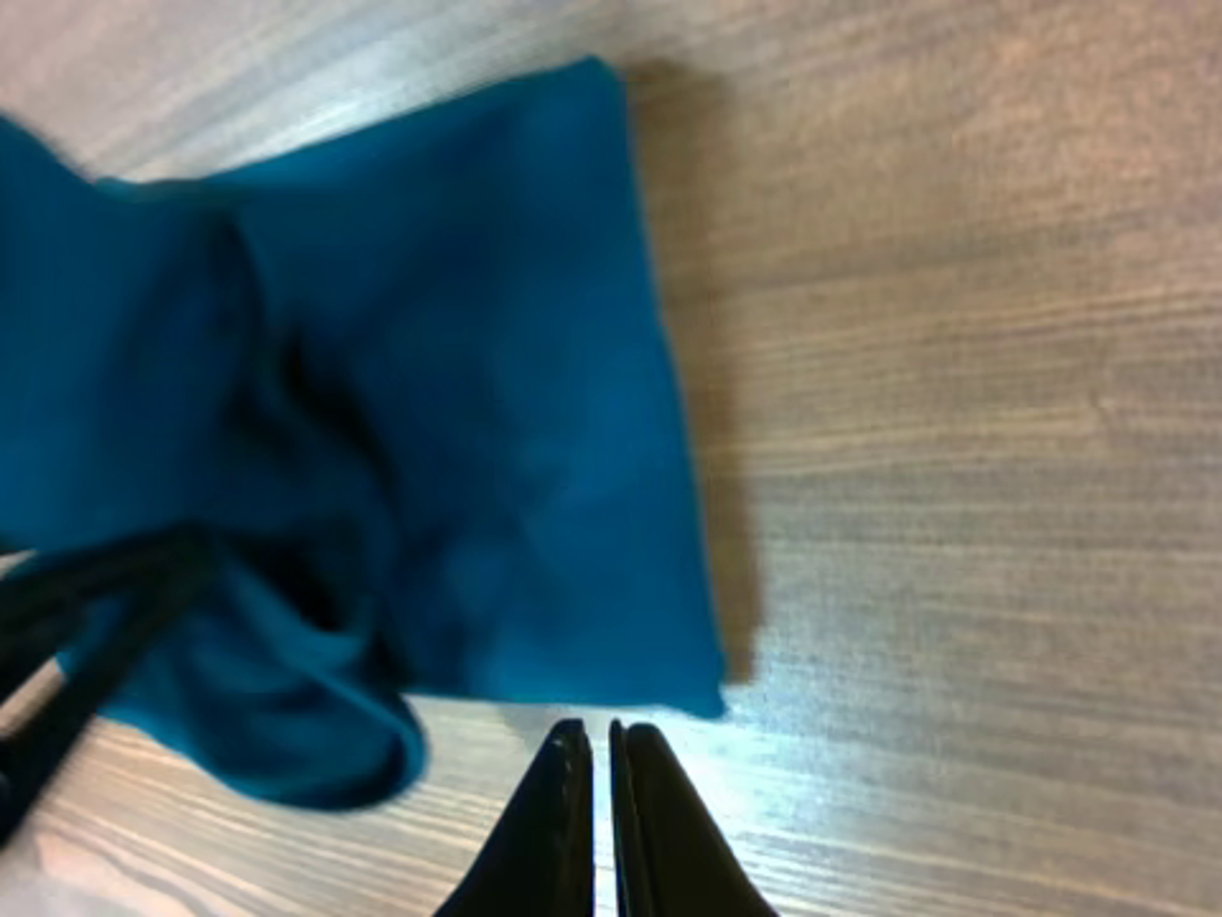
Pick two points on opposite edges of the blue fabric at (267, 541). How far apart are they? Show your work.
True span: about 21.0 cm
Endpoints: (267, 161), (267, 796)
Span in pixels = 796 - 161 = 635 px
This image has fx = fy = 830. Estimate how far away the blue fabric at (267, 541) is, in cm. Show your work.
Distance = focal length * true span / span in pixels = 830 * 21.0 / 635 = 27.4 cm
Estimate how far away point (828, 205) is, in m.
0.21
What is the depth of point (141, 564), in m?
0.19
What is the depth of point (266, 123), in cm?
30.0
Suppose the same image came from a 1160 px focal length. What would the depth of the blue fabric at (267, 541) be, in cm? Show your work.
Distance = focal length * true span / span in pixels = 1160 * 21.0 / 635 = 38.4 cm
